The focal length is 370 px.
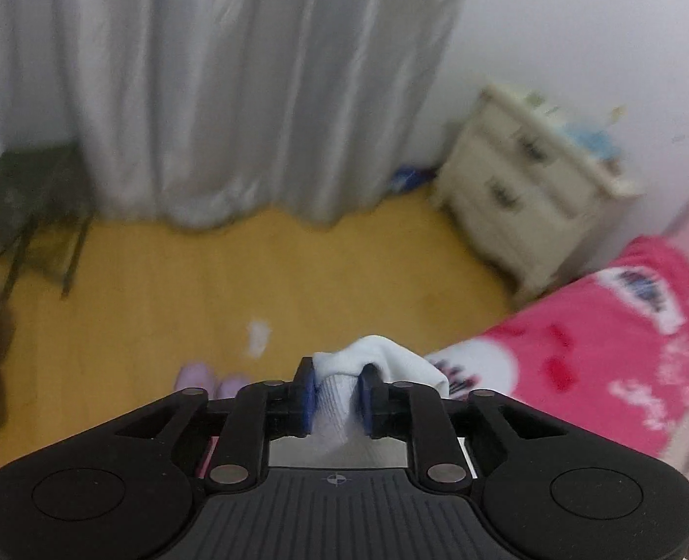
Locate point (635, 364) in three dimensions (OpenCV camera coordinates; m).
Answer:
(0.437, 0.127, 0.413)

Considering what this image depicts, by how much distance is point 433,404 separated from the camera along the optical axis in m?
0.09

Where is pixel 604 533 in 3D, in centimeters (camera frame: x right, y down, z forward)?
(4.4, 4.3, 3.9)

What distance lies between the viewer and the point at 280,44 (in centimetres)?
70.1

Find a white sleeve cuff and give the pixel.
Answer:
[376, 360]

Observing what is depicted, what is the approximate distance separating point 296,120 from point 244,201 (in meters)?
0.28

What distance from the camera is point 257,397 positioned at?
0.09 meters

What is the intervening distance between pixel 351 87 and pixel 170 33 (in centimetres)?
46.3

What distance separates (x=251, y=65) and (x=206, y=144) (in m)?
0.22

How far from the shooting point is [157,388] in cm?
70.5

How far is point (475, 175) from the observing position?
1.14 m

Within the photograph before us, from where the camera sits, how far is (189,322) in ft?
2.70

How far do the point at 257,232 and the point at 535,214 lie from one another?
2.705ft

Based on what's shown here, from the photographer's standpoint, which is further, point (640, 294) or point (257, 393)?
point (640, 294)

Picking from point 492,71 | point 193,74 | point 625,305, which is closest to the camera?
point 625,305

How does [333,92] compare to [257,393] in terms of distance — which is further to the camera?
[333,92]

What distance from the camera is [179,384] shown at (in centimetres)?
71.6

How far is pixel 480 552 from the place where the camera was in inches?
1.72
